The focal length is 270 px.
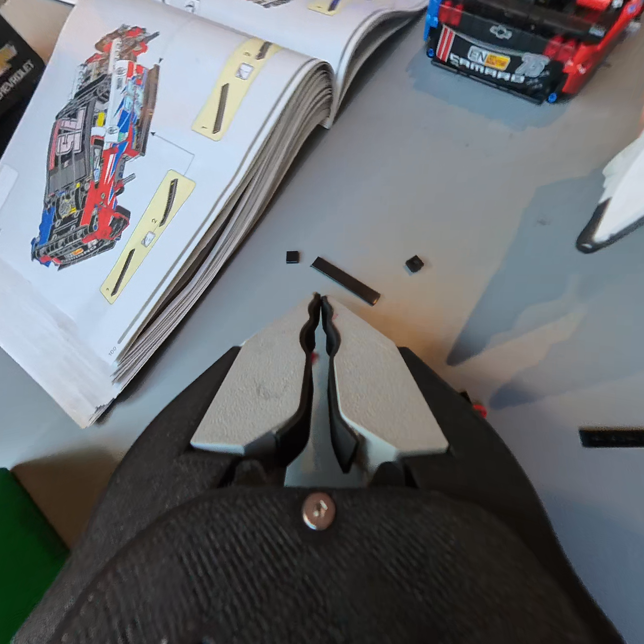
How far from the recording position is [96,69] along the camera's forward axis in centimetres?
18.6

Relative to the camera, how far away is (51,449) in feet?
0.53

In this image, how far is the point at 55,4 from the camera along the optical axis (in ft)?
0.93

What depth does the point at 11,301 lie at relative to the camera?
184 millimetres

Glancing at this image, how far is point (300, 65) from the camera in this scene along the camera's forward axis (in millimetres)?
158

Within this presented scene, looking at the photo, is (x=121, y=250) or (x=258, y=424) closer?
(x=258, y=424)

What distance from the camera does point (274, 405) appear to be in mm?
75

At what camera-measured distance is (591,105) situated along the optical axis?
190mm

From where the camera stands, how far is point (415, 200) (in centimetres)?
18.4

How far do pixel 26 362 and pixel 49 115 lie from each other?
0.17 metres

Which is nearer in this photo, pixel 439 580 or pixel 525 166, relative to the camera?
pixel 439 580

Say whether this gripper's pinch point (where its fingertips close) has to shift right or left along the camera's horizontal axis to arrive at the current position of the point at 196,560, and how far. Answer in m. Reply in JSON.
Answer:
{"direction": "left", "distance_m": 0.020}

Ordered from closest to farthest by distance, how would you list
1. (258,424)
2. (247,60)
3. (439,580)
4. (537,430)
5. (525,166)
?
(439,580), (258,424), (537,430), (247,60), (525,166)

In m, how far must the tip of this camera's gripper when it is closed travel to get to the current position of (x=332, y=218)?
0.07

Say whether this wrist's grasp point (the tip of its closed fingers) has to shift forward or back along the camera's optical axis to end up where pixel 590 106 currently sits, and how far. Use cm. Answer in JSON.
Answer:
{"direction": "forward", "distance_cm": 3.8}

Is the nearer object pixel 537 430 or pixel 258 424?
pixel 258 424

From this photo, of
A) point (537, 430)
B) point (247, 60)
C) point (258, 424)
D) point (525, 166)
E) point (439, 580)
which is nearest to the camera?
point (439, 580)

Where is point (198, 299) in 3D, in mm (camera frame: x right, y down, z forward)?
(-82, -15, 179)

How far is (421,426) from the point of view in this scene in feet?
0.23

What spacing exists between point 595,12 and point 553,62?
0.02 metres

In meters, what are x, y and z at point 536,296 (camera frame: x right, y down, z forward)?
(0.127, -0.015, 0.160)

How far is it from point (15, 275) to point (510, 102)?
37.3cm

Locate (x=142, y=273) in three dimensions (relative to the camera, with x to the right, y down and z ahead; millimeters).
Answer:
(-106, -28, 159)

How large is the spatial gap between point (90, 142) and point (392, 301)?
0.757 ft

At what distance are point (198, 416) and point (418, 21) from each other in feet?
1.11

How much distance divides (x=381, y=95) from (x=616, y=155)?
16.5 cm

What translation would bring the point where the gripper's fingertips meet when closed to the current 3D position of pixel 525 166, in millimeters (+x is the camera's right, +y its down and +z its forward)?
(138, -90, 30)
